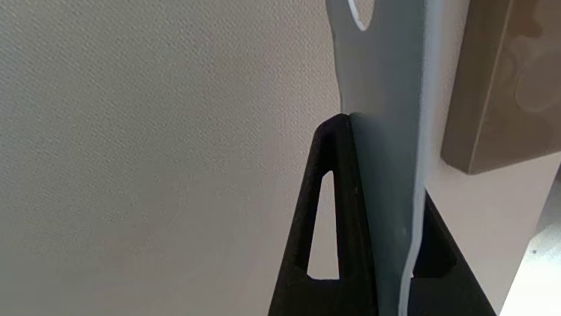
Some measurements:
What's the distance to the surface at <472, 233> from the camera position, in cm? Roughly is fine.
31cm

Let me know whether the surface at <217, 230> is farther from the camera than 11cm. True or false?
true

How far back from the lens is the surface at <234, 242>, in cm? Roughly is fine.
23cm

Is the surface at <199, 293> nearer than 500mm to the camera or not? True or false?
true

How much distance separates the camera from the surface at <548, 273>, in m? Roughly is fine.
1.20m

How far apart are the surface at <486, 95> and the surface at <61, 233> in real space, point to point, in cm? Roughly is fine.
19cm

